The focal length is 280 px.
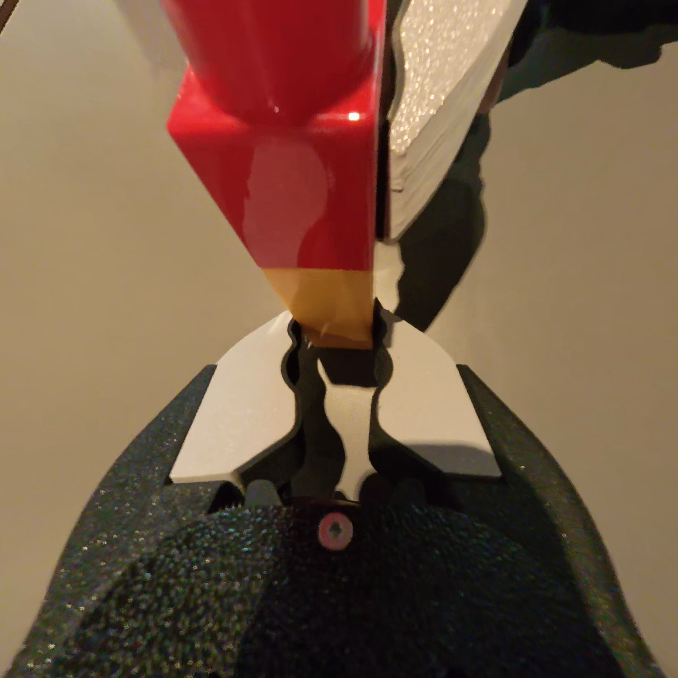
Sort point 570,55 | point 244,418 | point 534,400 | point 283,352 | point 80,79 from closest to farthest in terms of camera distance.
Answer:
point 244,418 < point 283,352 < point 534,400 < point 570,55 < point 80,79

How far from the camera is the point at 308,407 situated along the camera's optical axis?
0.144 metres

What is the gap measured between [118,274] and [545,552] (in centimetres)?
23.2

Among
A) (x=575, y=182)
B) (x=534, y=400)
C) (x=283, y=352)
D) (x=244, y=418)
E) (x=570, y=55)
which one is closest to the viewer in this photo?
(x=244, y=418)

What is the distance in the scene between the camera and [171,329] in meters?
0.165

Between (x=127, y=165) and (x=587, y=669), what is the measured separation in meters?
0.298

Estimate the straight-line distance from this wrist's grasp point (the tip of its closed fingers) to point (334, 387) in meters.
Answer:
0.034

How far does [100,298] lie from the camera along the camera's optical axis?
17.7 centimetres

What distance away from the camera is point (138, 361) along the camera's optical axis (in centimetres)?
16.3

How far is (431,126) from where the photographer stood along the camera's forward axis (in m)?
0.063

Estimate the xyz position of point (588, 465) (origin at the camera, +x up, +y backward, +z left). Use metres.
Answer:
(-0.054, -0.121, -0.106)

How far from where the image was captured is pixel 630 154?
15.3cm

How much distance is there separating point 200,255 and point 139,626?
6.85 inches

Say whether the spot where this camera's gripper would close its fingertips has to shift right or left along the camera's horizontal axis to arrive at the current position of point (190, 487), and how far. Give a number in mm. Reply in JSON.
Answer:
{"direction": "left", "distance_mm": 31}

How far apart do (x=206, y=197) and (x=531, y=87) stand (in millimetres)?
213

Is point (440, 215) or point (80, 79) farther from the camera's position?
point (80, 79)

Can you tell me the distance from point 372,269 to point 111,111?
0.284 metres

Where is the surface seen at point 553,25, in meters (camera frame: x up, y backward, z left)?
(0.204, -0.185, -0.140)

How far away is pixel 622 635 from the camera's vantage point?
0.140 ft

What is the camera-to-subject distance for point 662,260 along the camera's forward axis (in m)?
0.138

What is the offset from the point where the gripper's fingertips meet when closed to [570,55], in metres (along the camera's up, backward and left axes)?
(0.165, -0.031, -0.142)

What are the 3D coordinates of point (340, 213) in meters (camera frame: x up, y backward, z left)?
(0.023, -0.053, 0.000)

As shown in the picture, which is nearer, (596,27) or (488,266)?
(488,266)

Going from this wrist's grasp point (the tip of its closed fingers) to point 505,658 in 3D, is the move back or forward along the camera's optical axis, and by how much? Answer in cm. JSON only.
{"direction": "back", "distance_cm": 10.6}

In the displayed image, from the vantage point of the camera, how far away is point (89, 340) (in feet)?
0.559

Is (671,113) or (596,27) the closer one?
(671,113)

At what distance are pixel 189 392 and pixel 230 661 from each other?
60mm
